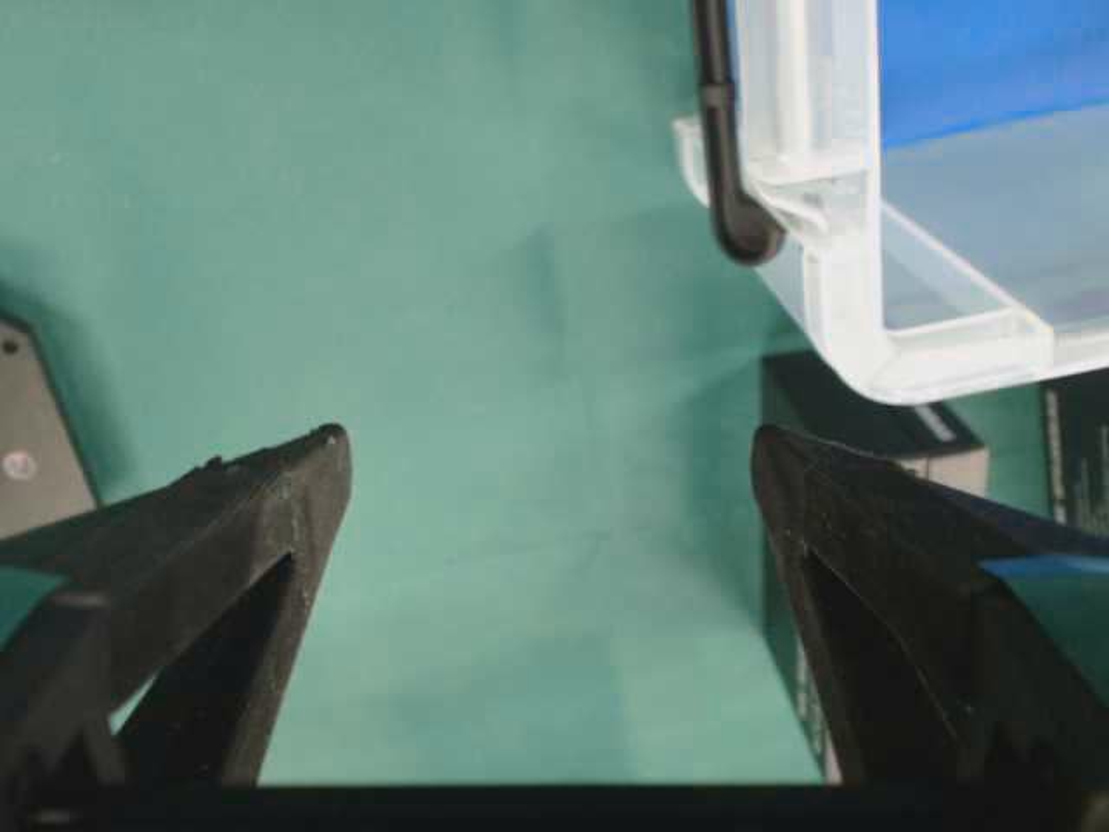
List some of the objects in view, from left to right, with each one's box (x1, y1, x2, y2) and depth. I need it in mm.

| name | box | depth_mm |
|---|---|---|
| clear plastic bin | [731, 0, 1109, 404] | 358 |
| black box | [762, 352, 988, 782] | 407 |

